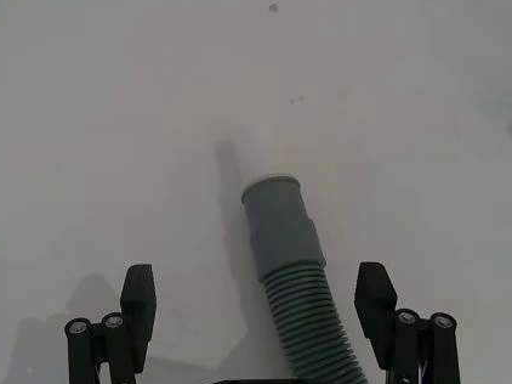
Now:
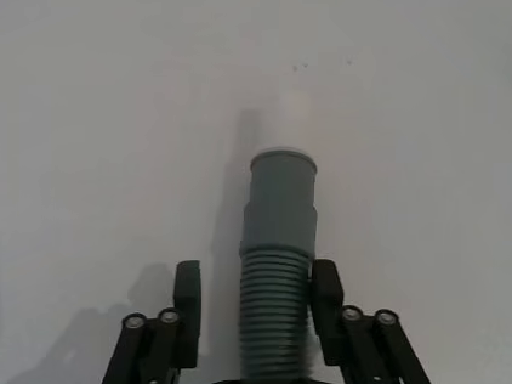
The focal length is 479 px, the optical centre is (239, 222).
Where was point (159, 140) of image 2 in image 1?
[164, 174]
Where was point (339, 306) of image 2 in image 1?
moved
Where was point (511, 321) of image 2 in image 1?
[497, 334]
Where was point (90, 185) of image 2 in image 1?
[101, 218]
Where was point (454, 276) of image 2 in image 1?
[442, 293]
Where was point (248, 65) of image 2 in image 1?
[244, 102]
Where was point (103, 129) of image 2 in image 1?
[112, 165]
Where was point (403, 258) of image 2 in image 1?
[394, 278]
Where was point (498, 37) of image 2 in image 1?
[474, 70]
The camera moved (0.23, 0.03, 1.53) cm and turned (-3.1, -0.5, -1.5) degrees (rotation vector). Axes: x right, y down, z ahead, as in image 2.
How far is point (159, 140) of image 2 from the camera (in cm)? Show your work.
In image 1: (164, 174)
Lens distortion: small
Corrected for the turn = (164, 174) rotated by (3.1, 0.5, 1.5) degrees = (169, 146)
Parallax in x = 169 - 159 = 10 px
Pixels from centre = 169 - 239 = -70 px
Depth = (focal length * move right - pixels from centre * move ahead) / parallax = (479 * 0.23 - (-70) * 1.53) / 10 = (110.17 - (-107.1)) / 10 = 217.27 / 10 = 21.7 cm
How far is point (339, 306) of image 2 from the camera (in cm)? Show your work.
In image 1: it moved, so can't triangulate
Depth ≈ 16.0 cm
